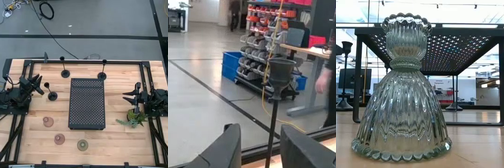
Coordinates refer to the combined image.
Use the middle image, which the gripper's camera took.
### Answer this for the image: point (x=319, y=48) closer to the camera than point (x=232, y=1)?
Yes

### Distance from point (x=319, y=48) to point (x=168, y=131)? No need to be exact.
1.8 metres

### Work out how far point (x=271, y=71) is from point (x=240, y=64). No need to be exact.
3.4 metres

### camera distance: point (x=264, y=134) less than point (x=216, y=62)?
Yes

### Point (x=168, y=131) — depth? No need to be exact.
2.2 metres

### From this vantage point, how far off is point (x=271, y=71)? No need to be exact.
0.3 metres

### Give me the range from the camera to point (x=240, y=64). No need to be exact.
3.7 metres

